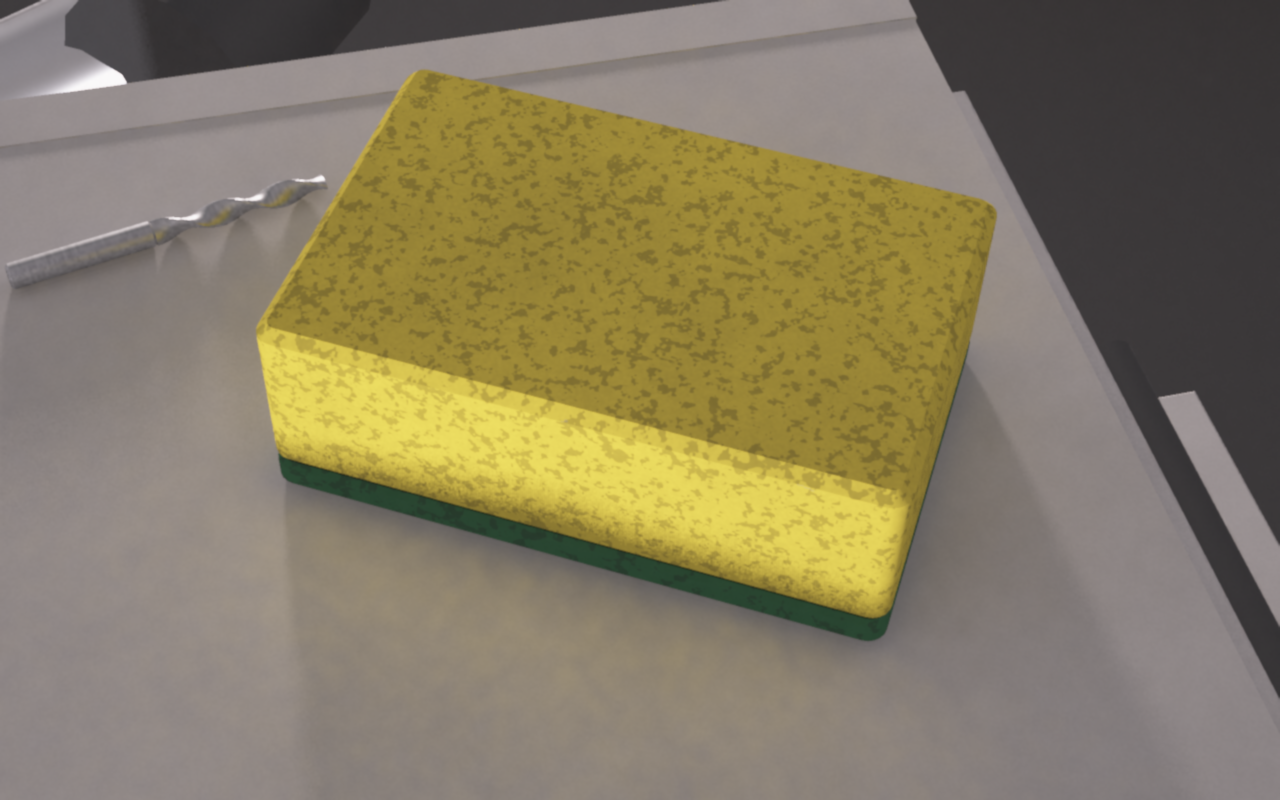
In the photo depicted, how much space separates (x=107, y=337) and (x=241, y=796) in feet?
0.34

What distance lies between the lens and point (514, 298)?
0.34 metres

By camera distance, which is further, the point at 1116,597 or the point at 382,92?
the point at 382,92

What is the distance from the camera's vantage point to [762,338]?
339 mm

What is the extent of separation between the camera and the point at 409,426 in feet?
1.12

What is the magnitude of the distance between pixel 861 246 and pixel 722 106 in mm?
92

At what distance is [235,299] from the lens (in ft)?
1.30

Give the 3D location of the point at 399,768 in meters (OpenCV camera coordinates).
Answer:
(-0.039, 0.059, 0.331)

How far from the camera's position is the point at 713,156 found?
0.37 m

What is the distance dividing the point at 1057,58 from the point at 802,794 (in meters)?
2.11

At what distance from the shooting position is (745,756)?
1.095ft

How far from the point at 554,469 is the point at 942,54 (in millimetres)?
2071

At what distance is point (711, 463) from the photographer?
325 mm

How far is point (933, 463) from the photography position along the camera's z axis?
363mm

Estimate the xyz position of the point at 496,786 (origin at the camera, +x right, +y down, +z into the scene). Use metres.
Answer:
(-0.023, 0.062, 0.329)

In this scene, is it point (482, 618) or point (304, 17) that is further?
point (304, 17)

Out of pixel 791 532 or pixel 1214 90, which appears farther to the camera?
pixel 1214 90
